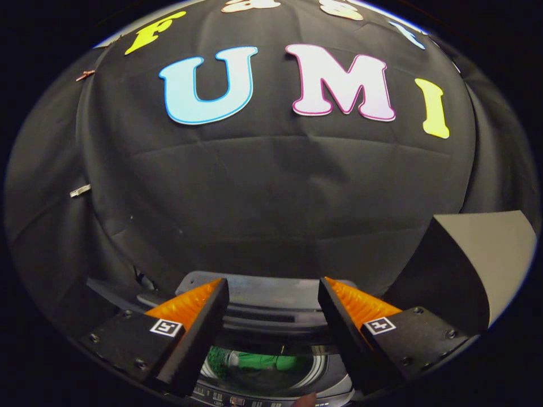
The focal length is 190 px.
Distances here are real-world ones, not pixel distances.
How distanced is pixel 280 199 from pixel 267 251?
0.812 feet

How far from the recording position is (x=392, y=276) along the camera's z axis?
77.8 cm

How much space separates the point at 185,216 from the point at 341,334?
2.182ft

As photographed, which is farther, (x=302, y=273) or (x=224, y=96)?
(x=302, y=273)

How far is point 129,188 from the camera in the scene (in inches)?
22.87

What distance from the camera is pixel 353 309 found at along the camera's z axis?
9.0 centimetres

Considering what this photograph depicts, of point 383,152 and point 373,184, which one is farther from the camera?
point 373,184

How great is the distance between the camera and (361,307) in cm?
8.9

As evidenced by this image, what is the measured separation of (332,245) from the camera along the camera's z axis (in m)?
0.672

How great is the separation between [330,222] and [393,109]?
0.523 m

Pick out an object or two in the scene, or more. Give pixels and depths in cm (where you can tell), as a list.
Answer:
- black cloth wall (270, 198): 59.9 cm
- grey flat panel (496, 254)
- green garment (270, 362)
- washing machine (270, 308)

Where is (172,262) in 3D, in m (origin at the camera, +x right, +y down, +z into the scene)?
(-0.467, 0.313, 0.743)

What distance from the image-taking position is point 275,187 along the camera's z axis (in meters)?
0.584

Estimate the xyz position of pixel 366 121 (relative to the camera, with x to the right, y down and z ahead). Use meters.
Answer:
(0.300, -0.302, 0.479)

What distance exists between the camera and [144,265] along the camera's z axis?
2.445ft

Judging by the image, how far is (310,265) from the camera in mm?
724

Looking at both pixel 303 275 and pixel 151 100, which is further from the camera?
pixel 303 275

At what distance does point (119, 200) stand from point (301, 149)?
76.5cm
